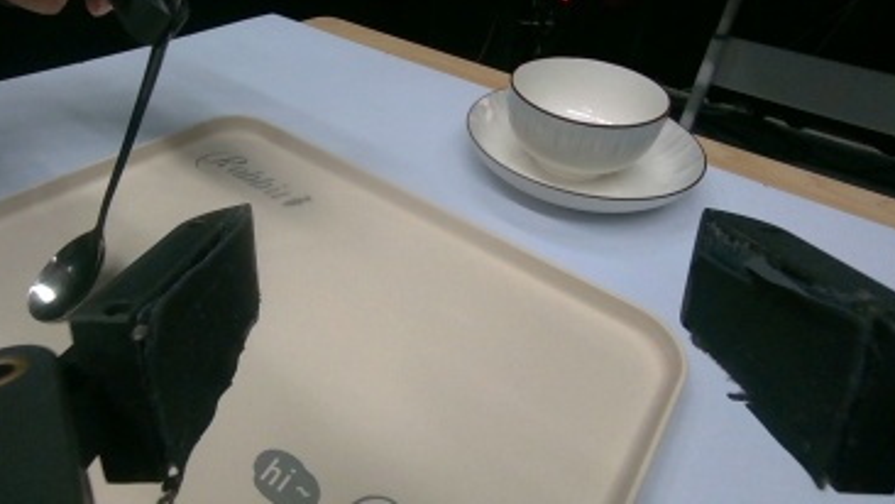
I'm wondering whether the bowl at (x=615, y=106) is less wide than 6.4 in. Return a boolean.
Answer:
true
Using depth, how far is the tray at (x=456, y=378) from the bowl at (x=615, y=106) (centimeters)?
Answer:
25.9 cm
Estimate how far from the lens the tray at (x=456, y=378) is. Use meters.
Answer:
0.258 m
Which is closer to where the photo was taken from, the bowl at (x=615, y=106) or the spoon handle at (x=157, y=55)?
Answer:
the spoon handle
